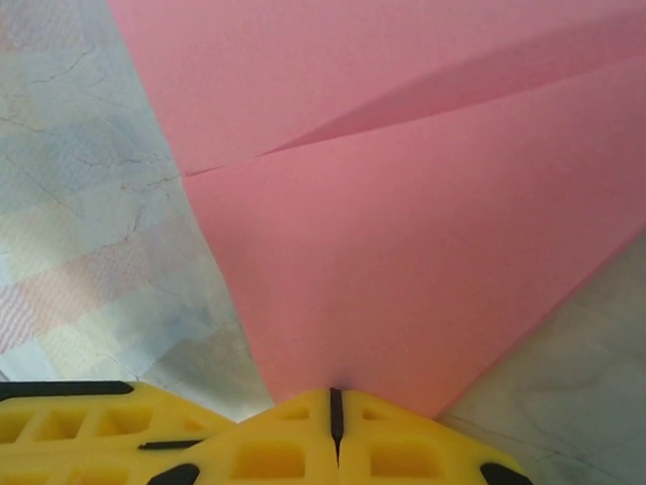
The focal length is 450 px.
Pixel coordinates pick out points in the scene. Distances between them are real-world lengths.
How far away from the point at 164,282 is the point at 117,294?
3.8 centimetres

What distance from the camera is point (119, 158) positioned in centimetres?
11.6

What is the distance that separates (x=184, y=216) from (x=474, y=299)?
0.071 m

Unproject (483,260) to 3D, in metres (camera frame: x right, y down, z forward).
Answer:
(0.022, 0.002, 0.061)

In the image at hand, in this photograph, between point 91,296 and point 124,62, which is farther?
point 91,296

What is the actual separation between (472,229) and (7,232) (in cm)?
23.2

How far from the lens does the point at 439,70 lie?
55 millimetres

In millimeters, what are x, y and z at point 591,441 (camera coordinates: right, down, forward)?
(38, 28, 61)

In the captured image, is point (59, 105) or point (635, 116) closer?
point (635, 116)

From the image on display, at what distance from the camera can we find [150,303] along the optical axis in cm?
13.9

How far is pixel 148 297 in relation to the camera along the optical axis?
0.139 m

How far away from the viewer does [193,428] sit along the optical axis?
96 millimetres

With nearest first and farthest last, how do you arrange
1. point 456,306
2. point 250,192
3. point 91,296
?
1. point 456,306
2. point 250,192
3. point 91,296

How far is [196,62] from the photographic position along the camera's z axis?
0.083 meters

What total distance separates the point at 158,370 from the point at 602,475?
5.42 inches

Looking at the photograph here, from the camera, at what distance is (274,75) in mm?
72

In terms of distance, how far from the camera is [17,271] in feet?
0.770

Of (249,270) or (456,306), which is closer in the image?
(456,306)

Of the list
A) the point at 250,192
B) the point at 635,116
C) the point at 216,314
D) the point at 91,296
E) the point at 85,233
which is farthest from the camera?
the point at 91,296

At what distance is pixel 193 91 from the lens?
8.7 centimetres

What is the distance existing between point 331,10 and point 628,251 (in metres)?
0.048

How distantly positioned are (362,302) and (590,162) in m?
0.042

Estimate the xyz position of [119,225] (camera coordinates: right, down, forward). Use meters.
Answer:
(-0.060, -0.005, 0.132)
